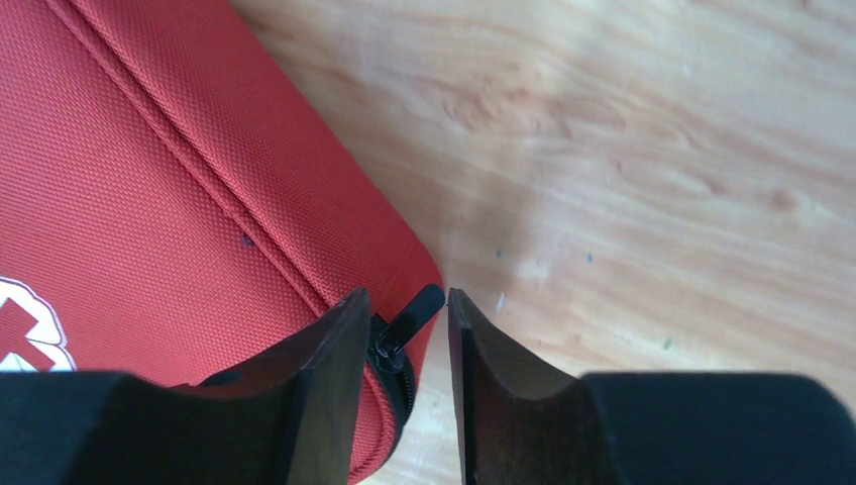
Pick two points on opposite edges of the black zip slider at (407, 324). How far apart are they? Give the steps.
Physical size ≈ 3.9 cm
Opposite edges: (379, 369), (433, 284)
Size in the image = √((433 - 379)² + (369 - 284)²) = 101 px
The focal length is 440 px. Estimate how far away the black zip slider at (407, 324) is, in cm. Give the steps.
Distance = focal length · physical size / size in the image = 440 · 3.9 / 101 = 17.0 cm
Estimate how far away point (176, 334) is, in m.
0.16
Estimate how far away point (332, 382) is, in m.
0.10
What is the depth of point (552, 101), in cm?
19.6
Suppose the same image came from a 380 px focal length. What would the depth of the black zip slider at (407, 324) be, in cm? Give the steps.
Distance = focal length · physical size / size in the image = 380 · 3.9 / 101 = 14.7 cm
